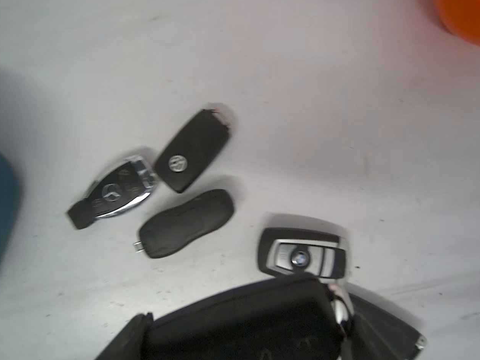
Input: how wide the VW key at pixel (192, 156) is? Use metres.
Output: The VW key at pixel (192, 156): about 0.035 m.
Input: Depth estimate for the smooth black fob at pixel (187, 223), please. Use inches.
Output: About 7.7 in.
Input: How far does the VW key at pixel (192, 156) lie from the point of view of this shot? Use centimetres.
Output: It's roughly 20.0 cm from the lens.
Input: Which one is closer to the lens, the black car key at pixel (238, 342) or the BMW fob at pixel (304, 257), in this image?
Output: Going with the black car key.
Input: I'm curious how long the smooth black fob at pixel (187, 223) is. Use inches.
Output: I make the smooth black fob at pixel (187, 223) about 3.0 in.
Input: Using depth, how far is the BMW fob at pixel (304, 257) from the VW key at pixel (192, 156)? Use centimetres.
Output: 11.3 cm or so.
